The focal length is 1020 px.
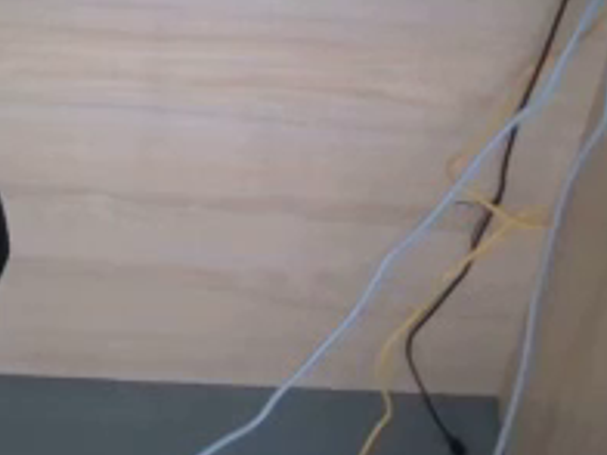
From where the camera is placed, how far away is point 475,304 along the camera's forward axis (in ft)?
3.831

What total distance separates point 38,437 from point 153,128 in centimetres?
44.3

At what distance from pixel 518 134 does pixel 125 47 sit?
1.246 ft

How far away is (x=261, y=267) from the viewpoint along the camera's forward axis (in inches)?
45.66

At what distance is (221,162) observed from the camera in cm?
105.8

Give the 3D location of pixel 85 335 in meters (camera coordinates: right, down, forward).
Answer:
(-0.254, 0.131, 1.253)

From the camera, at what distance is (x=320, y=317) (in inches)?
47.91

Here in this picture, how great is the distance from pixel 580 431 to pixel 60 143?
57.4cm

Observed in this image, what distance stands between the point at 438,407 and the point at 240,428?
0.803ft

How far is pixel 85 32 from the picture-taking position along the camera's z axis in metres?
0.954

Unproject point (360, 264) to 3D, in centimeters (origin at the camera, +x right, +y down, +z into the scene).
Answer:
(7.0, 4.3, 115.1)

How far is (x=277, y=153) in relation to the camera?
1046 millimetres

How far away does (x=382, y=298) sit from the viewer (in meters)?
1.176

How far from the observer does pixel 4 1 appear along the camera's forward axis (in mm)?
932

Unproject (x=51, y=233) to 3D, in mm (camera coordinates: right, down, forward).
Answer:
(-265, 8, 1133)

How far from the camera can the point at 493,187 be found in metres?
1.052
